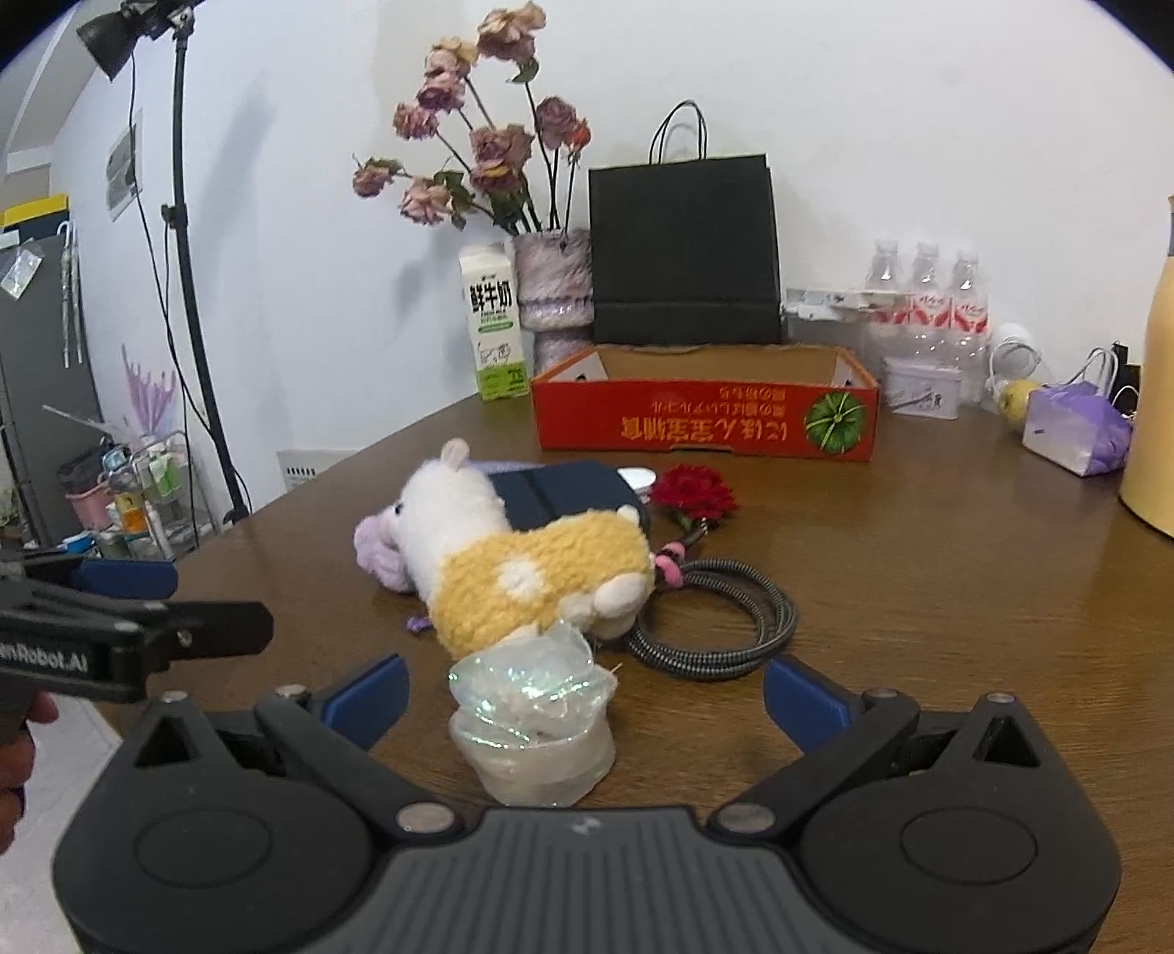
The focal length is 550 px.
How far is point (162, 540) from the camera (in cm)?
136.4
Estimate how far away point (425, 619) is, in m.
0.285
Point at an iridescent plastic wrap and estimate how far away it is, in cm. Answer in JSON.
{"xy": [532, 726], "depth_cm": 15.9}
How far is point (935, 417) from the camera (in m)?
0.566
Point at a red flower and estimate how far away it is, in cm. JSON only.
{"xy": [695, 492], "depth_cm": 35.6}
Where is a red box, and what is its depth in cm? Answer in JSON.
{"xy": [743, 398], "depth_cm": 45.4}
